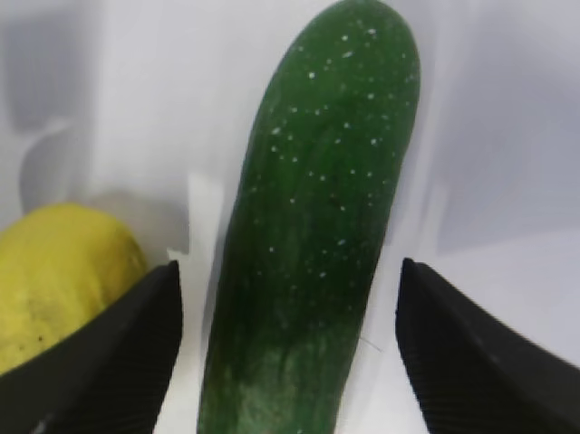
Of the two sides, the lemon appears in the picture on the left.
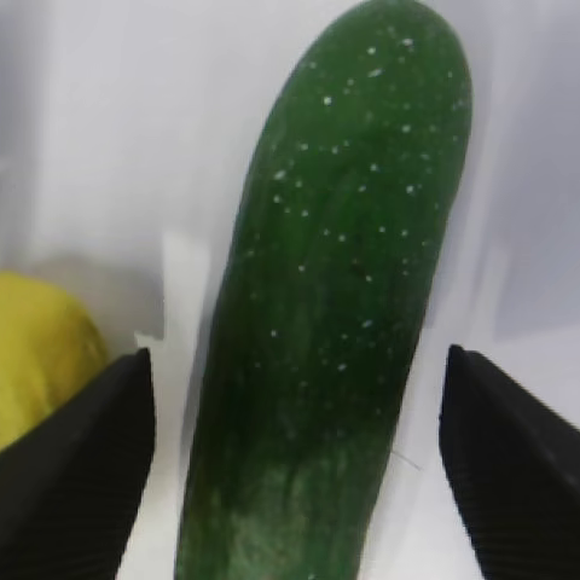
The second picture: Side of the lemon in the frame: left.
